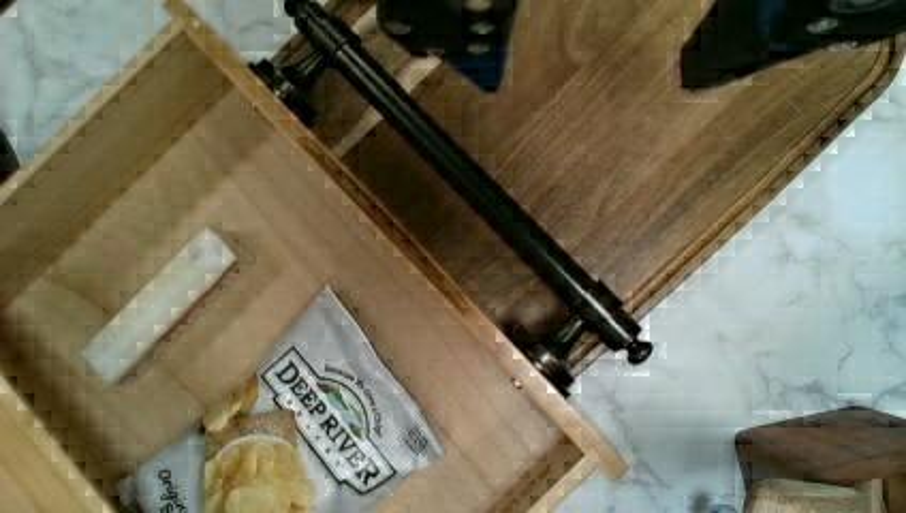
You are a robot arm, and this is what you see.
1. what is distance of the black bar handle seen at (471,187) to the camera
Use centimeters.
38.4 cm.
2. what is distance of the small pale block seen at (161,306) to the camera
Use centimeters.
42.0 cm.
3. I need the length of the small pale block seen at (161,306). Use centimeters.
11.5 cm.
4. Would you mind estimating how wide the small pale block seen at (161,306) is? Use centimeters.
3.0 cm.
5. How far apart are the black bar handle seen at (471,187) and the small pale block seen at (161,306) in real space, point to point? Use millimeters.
213 mm.
